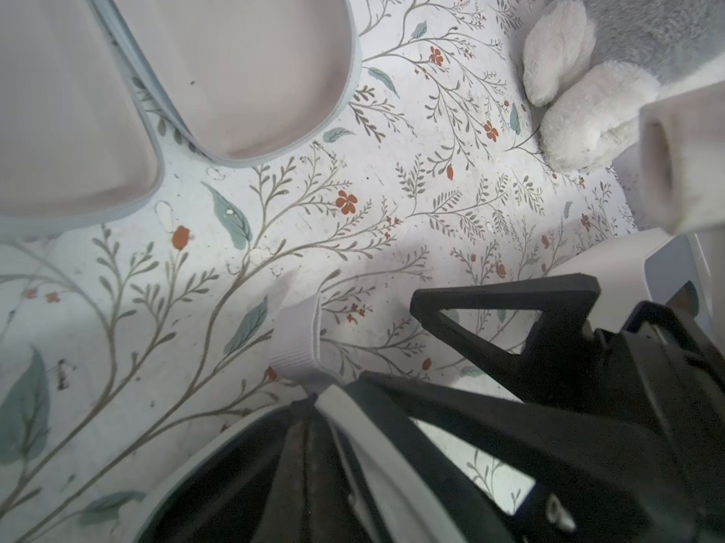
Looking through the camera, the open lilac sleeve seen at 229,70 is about 132 millimetres away.
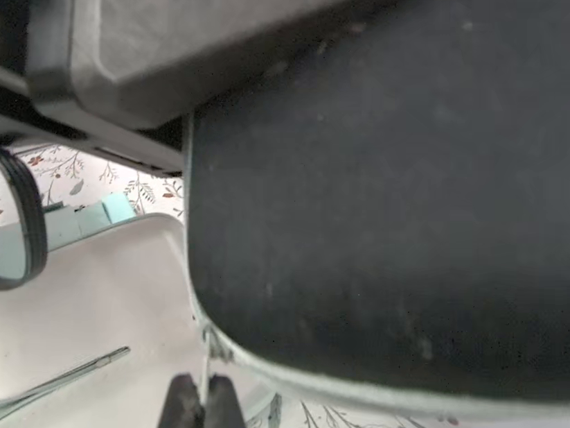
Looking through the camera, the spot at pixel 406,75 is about 70 millimetres away.
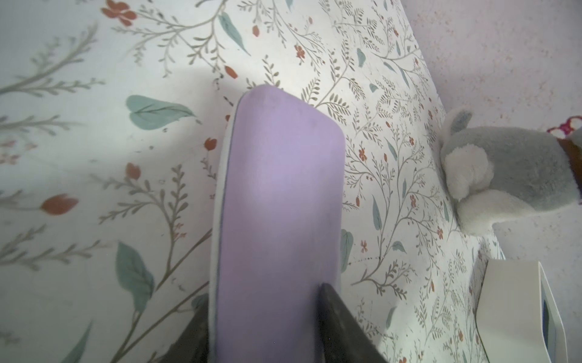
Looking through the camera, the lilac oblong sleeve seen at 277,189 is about 88 millimetres away.
